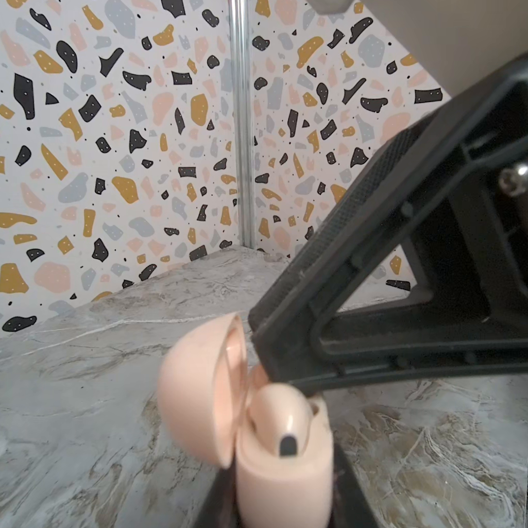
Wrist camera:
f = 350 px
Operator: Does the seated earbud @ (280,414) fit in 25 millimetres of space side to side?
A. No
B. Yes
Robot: B
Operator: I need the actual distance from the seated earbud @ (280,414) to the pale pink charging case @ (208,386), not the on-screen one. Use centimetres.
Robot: 1.6 centimetres.
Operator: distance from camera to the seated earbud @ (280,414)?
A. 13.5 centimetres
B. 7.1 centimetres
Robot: B
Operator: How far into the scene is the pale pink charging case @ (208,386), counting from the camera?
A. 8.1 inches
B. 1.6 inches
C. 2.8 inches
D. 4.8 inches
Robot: C
